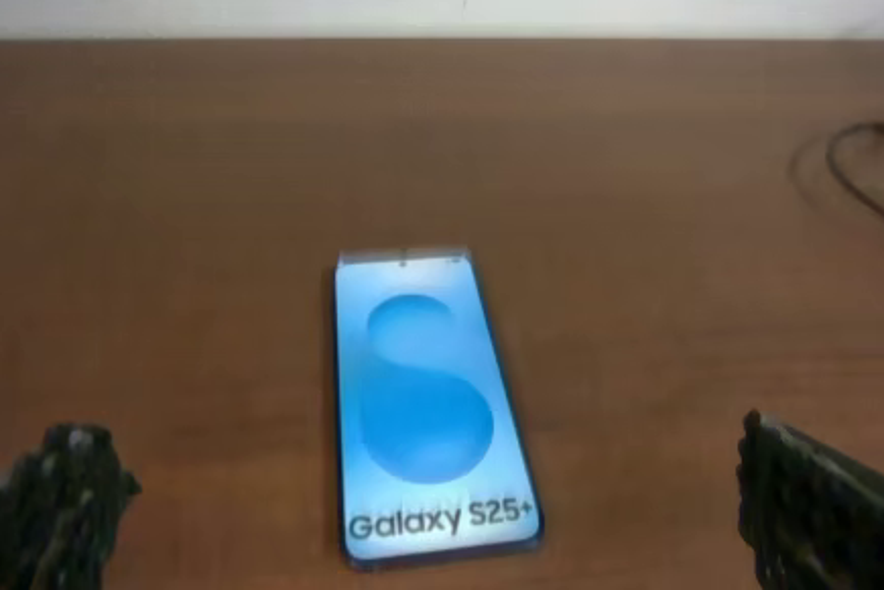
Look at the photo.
how far do my fingers have to go to hit the phone at pixel (x=437, y=487), each way
Measure in cm. Reply in plain English. 0.1 cm right, 13.2 cm down and 11.5 cm forward in the gripper frame.
